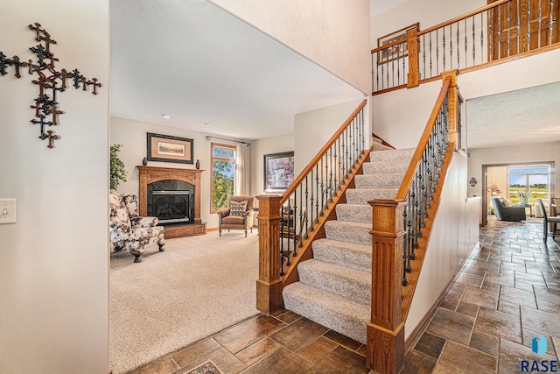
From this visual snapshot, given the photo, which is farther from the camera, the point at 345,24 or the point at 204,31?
the point at 345,24

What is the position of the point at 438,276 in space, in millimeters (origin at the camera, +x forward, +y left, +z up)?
(2561, -1622, -911)

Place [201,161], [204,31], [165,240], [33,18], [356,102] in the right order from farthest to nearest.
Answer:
1. [201,161]
2. [165,240]
3. [356,102]
4. [204,31]
5. [33,18]

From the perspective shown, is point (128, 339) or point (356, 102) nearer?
point (128, 339)

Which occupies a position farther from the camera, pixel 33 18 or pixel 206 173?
pixel 206 173

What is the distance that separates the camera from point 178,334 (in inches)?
78.5

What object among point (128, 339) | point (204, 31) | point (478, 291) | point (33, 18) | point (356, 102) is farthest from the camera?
point (356, 102)

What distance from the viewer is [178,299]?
260cm

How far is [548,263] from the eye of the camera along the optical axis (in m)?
3.89

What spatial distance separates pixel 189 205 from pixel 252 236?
189cm

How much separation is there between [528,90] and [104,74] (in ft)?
17.2

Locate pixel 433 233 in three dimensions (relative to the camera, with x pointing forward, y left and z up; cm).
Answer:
(231, -141, -43)

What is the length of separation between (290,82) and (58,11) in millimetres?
2590

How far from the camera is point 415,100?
4.31 m

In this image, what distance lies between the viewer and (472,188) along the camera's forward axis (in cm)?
862

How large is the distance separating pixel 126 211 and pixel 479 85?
603cm

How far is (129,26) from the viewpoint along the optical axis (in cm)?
229

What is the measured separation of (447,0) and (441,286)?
5.43 metres

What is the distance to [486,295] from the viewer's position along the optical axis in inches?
108

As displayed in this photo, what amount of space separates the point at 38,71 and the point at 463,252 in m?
4.94

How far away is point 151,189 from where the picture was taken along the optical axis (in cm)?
582

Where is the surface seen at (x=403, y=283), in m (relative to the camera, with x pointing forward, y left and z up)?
(1.95, -0.96, -0.75)

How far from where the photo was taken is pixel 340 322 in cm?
201
